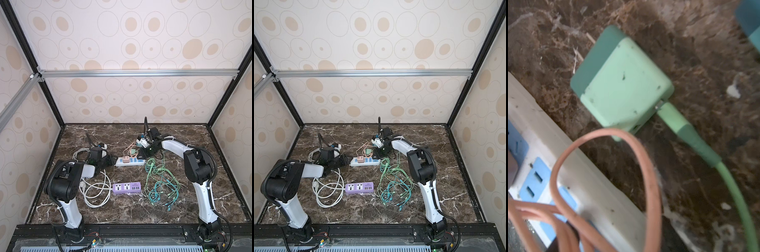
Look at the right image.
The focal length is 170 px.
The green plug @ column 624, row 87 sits 0.070 m from the gripper's fingertips.
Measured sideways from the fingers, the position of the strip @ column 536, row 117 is 0.057 m to the left.
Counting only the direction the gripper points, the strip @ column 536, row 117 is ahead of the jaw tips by 0.054 m.
